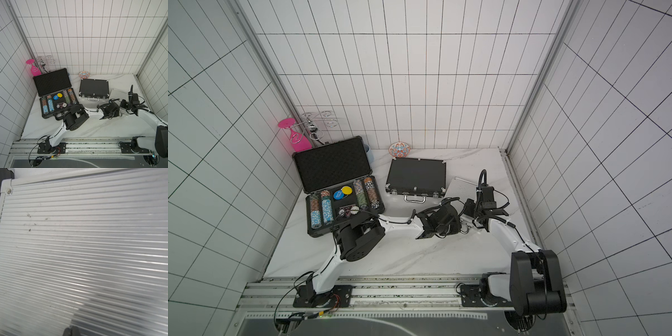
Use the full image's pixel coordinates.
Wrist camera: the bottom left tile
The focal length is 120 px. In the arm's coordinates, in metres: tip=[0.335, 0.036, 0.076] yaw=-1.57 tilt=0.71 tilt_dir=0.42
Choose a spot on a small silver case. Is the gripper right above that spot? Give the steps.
Small silver case: pixel (89, 245)
Spot straight below the gripper: (74, 331)
Error right in the picture ~ 0.014 m
Error up in the picture ~ 0.069 m
Picture right, in the arm's axes = (cos(yaw), sin(yaw)) = (cos(-1.57), sin(-1.57)) = (0.001, -1.000)
Picture up, in the arm's axes = (-sin(yaw), cos(yaw)) = (1.000, 0.001)
Move = error right * picture right + error up * picture up = 0.014 * (0.001, -1.000) + 0.069 * (1.000, 0.001) = (0.069, -0.014) m
Target = tip + move = (0.335, 0.036) + (0.069, -0.014) = (0.404, 0.022) m
Distance to move = sqrt(0.069**2 + (-0.014)**2) = 0.070 m
Lined up (within 0.02 m)? 0.070 >= 0.02, so no
